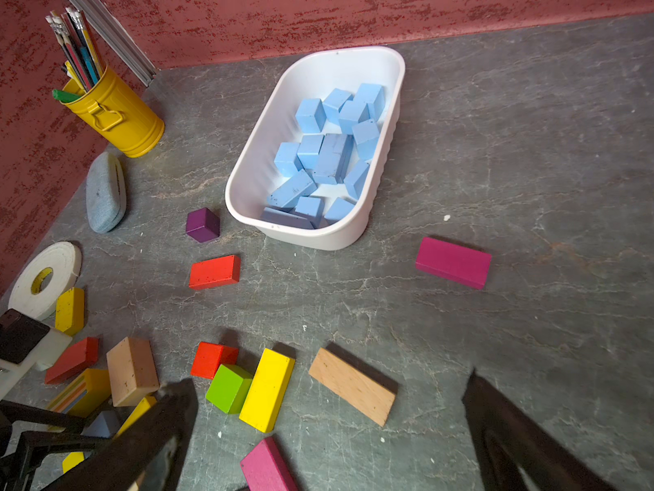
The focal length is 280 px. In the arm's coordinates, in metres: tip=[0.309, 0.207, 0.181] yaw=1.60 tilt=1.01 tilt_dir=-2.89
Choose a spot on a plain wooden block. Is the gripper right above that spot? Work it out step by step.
Plain wooden block: pixel (333, 372)
Going straight down, the gripper lands at: (389, 403)
Offset right in the picture ≈ -0.046 m
Offset up in the picture ≈ 0.022 m
Picture right, in the arm's axes = (cos(yaw), sin(yaw)) = (cos(1.60), sin(1.60)) = (-0.029, 1.000)
Picture up, in the arm's axes = (-sin(yaw), cos(yaw)) = (-1.000, -0.029)
Move = offset right × picture right + offset up × picture up = -0.046 × (-0.029, 1.000) + 0.022 × (-1.000, -0.029) = (-0.021, -0.047) m
New position = tip + move = (0.309, 0.207) + (-0.021, -0.047) = (0.288, 0.160) m
Length of the move = √((-0.021)² + (-0.047)²) = 0.051 m
Lined up (within 0.02 m)? 0.051 ≥ 0.02, so no
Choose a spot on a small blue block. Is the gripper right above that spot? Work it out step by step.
Small blue block: pixel (311, 116)
Going straight down, the gripper lands at: (389, 403)
Offset right in the picture ≈ -0.069 m
Offset up in the picture ≈ 0.314 m
Picture right, in the arm's axes = (cos(yaw), sin(yaw)) = (cos(1.60), sin(1.60)) = (-0.029, 1.000)
Picture up, in the arm's axes = (-sin(yaw), cos(yaw)) = (-1.000, -0.029)
Move = offset right × picture right + offset up × picture up = -0.069 × (-0.029, 1.000) + 0.314 × (-1.000, -0.029) = (-0.312, -0.078) m
New position = tip + move = (0.309, 0.207) + (-0.312, -0.078) = (-0.003, 0.129) m
Length of the move = √((-0.312)² + (-0.078)²) = 0.322 m
Lined up (within 0.02 m)? 0.322 ≥ 0.02, so no
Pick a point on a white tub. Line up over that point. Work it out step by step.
White tub: pixel (341, 68)
Going straight down, the gripper lands at: (389, 403)
Offset right in the picture ≈ -0.021 m
Offset up in the picture ≈ 0.363 m
Picture right, in the arm's axes = (cos(yaw), sin(yaw)) = (cos(1.60), sin(1.60)) = (-0.029, 1.000)
Picture up, in the arm's axes = (-sin(yaw), cos(yaw)) = (-1.000, -0.029)
Move = offset right × picture right + offset up × picture up = -0.021 × (-0.029, 1.000) + 0.363 × (-1.000, -0.029) = (-0.362, -0.032) m
New position = tip + move = (0.309, 0.207) + (-0.362, -0.032) = (-0.053, 0.175) m
Length of the move = √((-0.362)² + (-0.032)²) = 0.363 m
Already lined up (within 0.02 m)? 0.363 ≥ 0.02, so no
